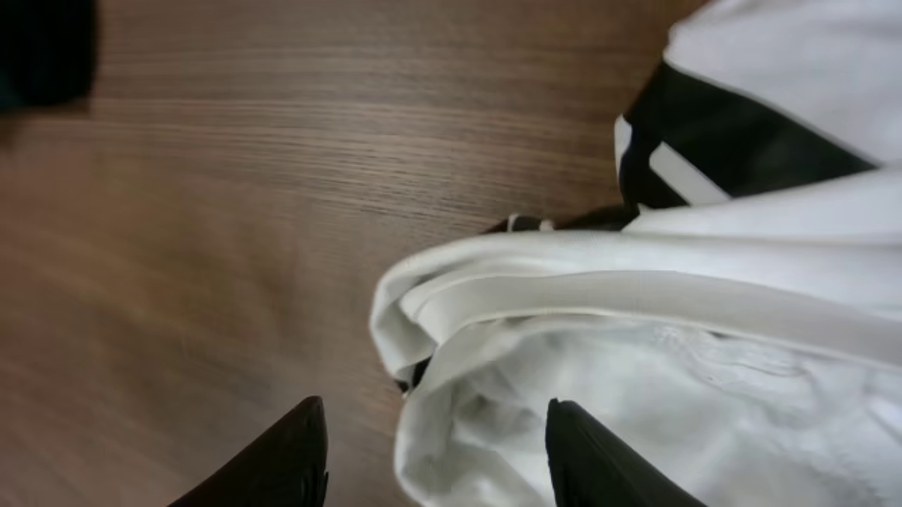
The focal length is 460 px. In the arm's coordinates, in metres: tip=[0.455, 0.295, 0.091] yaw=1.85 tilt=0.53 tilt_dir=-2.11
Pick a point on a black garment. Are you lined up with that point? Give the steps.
Black garment: at (48, 27)
Where the gripper would land: (506, 358)
Offset right in the picture ≈ -0.282 m
Offset up in the picture ≈ 0.156 m
Picture right, in the arm's axes = (cos(yaw), sin(yaw)) = (cos(1.85), sin(1.85)) = (-0.276, 0.961)
Picture up, in the arm's axes = (-sin(yaw), cos(yaw)) = (-0.961, -0.276)
Move = offset right × picture right + offset up × picture up = -0.282 × (-0.276, 0.961) + 0.156 × (-0.961, -0.276) = (-0.072, -0.314) m
Goal = tip + move = (0.455, 0.295) + (-0.072, -0.314) = (0.383, -0.019) m
Distance to move = √((-0.072)² + (-0.314)²) = 0.322 m
Lined up (within 0.02 m)? 0.322 ≥ 0.02, so no
